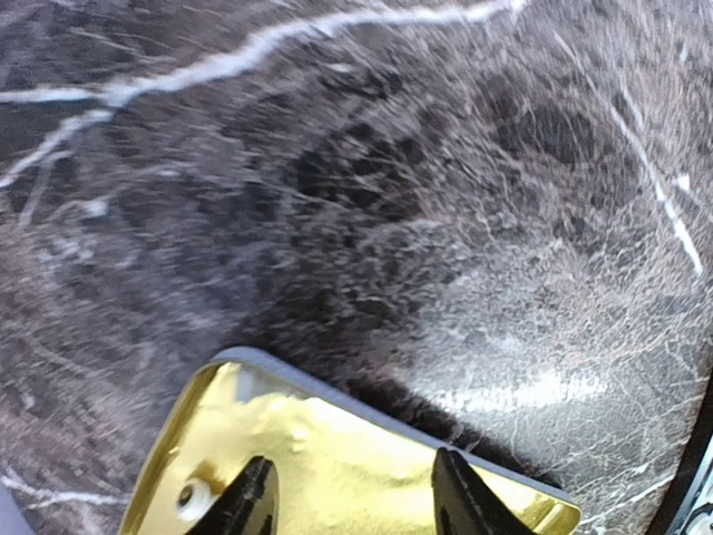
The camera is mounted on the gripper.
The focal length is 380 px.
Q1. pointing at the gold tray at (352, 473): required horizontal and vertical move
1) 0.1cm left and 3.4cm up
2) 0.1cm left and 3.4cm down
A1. 2) 0.1cm left and 3.4cm down

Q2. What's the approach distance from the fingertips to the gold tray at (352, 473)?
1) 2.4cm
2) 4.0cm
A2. 1) 2.4cm

